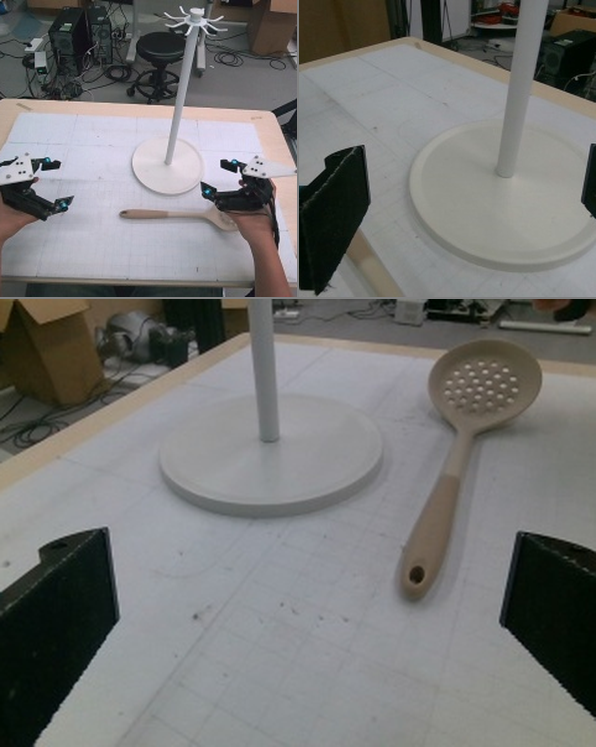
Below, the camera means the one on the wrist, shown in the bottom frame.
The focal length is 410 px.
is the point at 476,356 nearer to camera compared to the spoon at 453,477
No
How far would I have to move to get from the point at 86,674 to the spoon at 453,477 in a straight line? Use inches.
11.7 inches
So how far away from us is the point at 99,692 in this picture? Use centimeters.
20.6 centimeters
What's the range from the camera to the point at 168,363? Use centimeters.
235.7 centimeters
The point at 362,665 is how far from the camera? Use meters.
0.219 meters
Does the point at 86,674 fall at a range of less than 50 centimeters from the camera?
Yes
